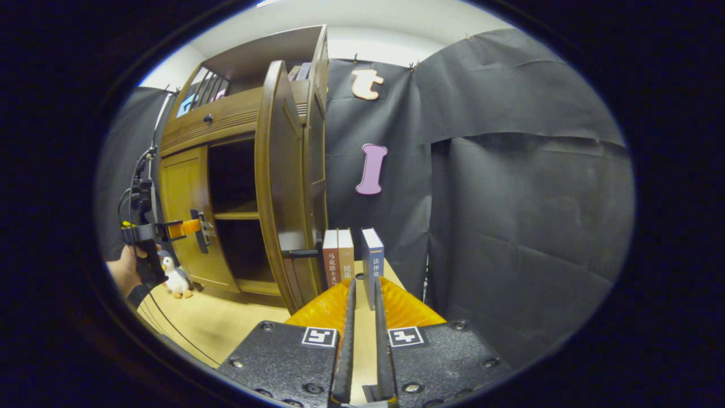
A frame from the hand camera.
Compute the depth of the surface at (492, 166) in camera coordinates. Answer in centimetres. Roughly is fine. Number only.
49
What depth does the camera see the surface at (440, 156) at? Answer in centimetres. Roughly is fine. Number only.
78
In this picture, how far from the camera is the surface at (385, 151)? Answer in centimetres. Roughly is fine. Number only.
82
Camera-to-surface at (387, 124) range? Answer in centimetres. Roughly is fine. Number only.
81
